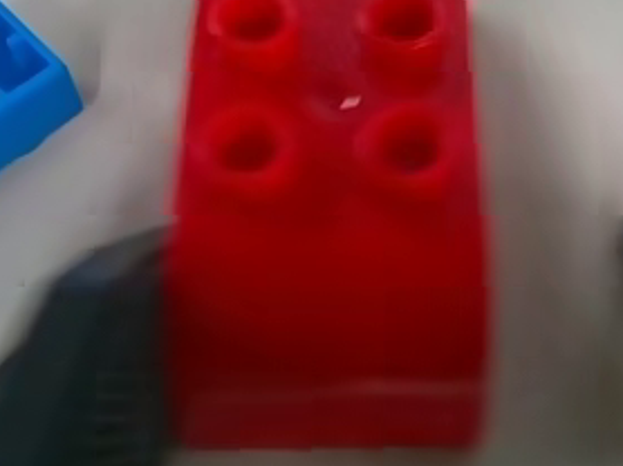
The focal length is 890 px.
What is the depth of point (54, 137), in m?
0.117
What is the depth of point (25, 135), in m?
0.113
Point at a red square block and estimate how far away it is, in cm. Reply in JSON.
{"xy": [326, 281], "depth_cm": 8.5}
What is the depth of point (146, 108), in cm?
11.8
